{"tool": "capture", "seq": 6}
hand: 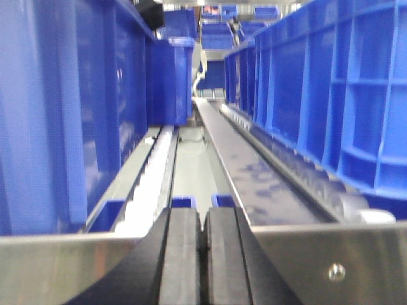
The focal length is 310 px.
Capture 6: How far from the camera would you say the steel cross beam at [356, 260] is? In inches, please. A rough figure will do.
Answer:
7 in
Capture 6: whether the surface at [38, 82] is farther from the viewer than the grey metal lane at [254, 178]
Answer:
nope
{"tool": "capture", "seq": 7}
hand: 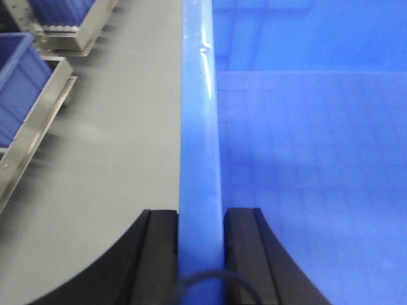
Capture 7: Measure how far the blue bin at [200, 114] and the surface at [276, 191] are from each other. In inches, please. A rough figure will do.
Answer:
8 in
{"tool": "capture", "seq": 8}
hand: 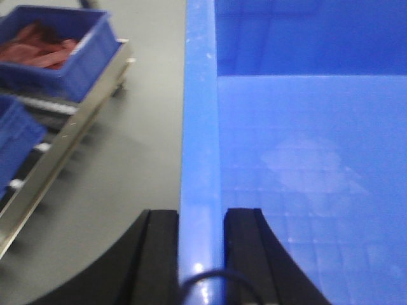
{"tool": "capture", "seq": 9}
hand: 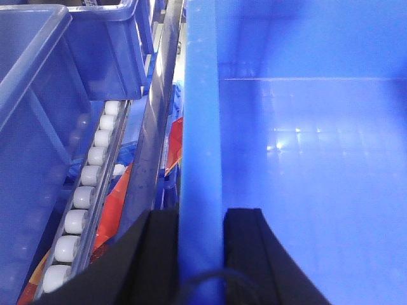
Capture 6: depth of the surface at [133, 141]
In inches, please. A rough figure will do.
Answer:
17 in
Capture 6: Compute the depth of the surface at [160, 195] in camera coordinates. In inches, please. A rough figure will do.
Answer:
11 in
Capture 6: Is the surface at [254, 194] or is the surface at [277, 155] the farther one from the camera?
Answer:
the surface at [277, 155]
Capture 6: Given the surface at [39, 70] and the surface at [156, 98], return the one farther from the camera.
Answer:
the surface at [156, 98]
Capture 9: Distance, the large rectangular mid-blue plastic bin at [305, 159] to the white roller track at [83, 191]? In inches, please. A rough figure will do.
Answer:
12 in
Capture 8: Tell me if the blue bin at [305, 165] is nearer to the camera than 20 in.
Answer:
yep
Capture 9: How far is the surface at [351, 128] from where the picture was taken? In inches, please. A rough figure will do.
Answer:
12 in
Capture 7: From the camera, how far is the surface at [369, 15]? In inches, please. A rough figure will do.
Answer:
12 in
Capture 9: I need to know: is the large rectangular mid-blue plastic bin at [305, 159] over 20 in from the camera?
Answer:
nope
